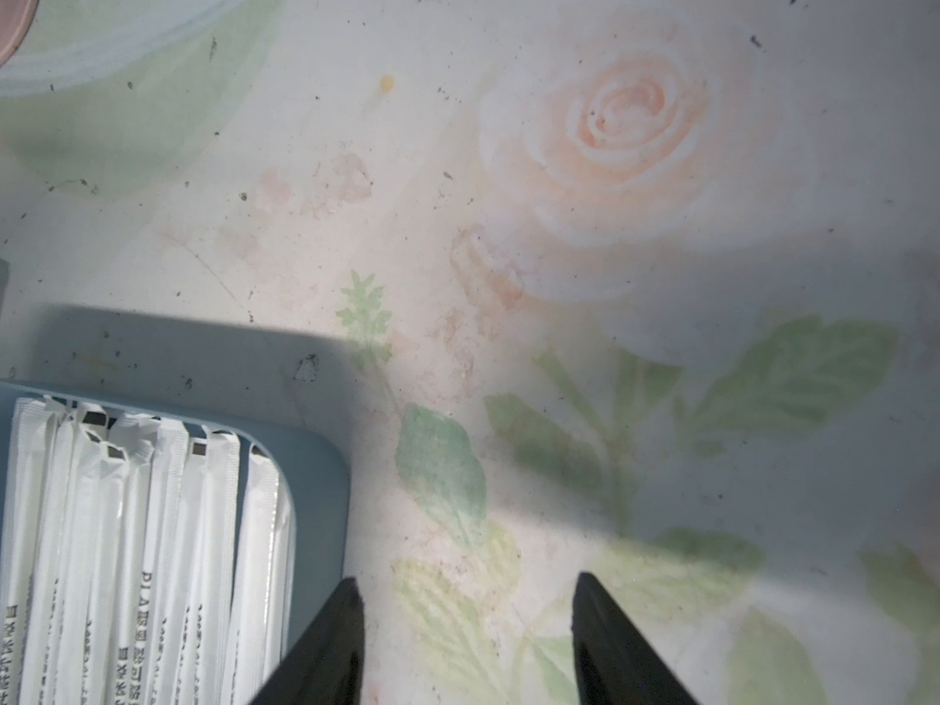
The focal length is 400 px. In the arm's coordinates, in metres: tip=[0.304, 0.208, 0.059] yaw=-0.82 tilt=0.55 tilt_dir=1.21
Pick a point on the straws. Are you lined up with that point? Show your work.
Straws: pixel (132, 519)
Going straight down, the gripper lands at: (495, 519)
Offset right in the image ≈ -0.155 m
Offset up in the image ≈ -0.010 m
Image right, in the arm's axes = (cos(yaw), sin(yaw)) = (cos(-0.82), sin(-0.82)) = (0.682, -0.731)
Image up, in the arm's axes = (-sin(yaw), cos(yaw)) = (0.731, 0.682)
Move = offset right · image right + offset up · image up = -0.155 · (0.682, -0.731) + (-0.010) · (0.731, 0.682) = (-0.113, 0.106) m
Goal = tip + move = (0.304, 0.208) + (-0.113, 0.106) = (0.191, 0.314) m
Distance to move = √((-0.113)² + 0.106²) = 0.155 m
Lined up (within 0.02 m)? 0.155 ≥ 0.02, so no
